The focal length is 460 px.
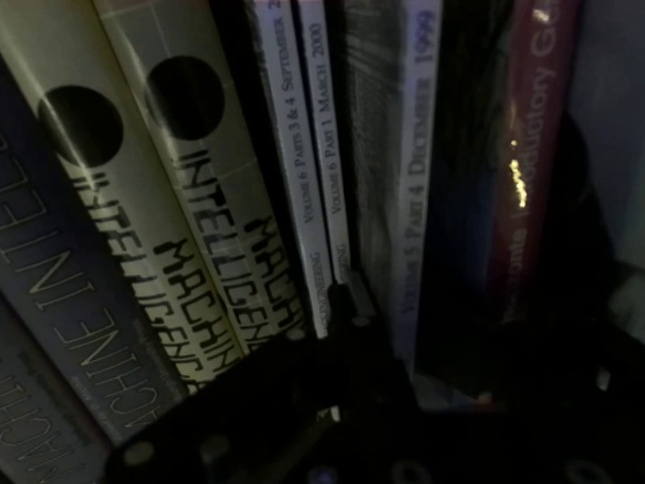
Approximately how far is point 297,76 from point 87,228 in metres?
0.083

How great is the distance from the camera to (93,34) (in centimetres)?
12.1

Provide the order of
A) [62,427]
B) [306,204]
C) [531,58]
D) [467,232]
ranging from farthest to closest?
[62,427] > [306,204] > [467,232] > [531,58]

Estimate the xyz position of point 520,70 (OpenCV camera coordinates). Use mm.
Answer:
(44, -38, 106)

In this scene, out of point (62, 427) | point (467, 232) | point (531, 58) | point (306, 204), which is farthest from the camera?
point (62, 427)

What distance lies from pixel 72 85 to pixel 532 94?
119 millimetres

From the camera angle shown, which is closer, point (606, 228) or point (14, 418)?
point (606, 228)

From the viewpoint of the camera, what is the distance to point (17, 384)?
6.28 inches

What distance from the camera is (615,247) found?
0.122m

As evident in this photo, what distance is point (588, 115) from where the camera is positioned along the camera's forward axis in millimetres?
113

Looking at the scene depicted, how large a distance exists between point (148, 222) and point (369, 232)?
0.234ft

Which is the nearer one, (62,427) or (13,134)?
(13,134)

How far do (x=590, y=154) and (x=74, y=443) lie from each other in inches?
8.07

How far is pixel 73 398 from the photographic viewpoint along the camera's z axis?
0.566 feet

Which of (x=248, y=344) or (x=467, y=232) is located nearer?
(x=467, y=232)

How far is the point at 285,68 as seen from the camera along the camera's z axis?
12.3 centimetres

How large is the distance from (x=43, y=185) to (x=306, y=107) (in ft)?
0.271

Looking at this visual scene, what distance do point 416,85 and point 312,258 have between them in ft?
0.269

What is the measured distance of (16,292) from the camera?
0.144 metres

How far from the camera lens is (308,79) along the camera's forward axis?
5.04 inches

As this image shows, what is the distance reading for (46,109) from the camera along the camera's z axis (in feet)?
0.410

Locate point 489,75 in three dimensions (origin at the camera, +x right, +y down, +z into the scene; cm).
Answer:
(3.8, -3.8, 10.8)

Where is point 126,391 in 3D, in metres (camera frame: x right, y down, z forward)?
(-0.077, 0.059, 0.176)
